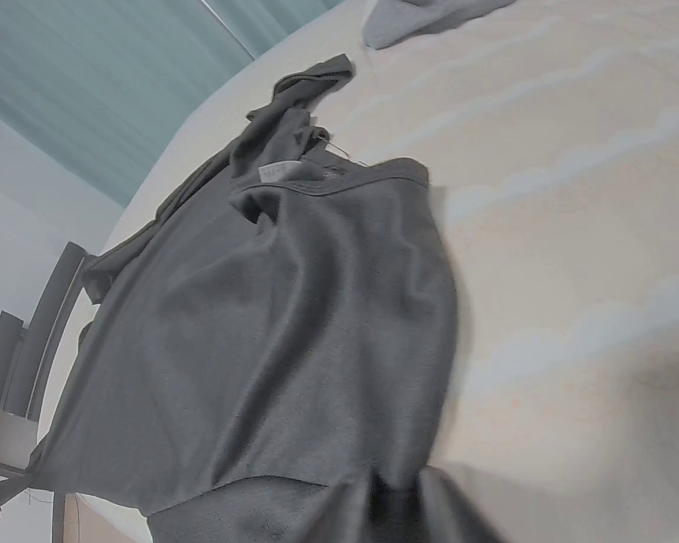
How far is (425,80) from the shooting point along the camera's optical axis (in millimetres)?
219

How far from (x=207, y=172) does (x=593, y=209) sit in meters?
0.397

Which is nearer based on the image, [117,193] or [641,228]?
[641,228]

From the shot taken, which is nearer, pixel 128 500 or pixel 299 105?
pixel 128 500

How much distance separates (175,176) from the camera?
0.592 metres

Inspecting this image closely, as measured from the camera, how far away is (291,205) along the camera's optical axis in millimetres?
197

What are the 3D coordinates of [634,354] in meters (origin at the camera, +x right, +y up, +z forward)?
(0.088, -0.022, 0.064)

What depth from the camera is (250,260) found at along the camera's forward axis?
0.225 meters

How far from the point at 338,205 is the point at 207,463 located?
17.8 centimetres

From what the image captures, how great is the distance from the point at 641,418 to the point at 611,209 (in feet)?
0.257

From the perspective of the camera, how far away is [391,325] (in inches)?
5.48

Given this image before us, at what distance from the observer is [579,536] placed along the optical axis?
4.8 cm

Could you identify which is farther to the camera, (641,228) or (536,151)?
(536,151)

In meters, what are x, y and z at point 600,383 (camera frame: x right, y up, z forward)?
(0.077, -0.031, 0.067)

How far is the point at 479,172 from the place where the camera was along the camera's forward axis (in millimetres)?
139

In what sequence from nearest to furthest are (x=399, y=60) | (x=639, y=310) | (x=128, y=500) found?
(x=639, y=310) < (x=128, y=500) < (x=399, y=60)

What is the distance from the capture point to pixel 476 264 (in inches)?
4.51

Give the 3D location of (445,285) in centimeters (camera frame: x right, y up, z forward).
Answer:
(4.6, -0.5, 12.8)

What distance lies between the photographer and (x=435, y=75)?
0.216m

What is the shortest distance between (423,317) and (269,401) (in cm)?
9.5

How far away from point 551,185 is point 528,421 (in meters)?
0.098

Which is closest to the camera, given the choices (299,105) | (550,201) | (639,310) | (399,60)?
(639,310)

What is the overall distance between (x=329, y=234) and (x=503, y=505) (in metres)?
0.155
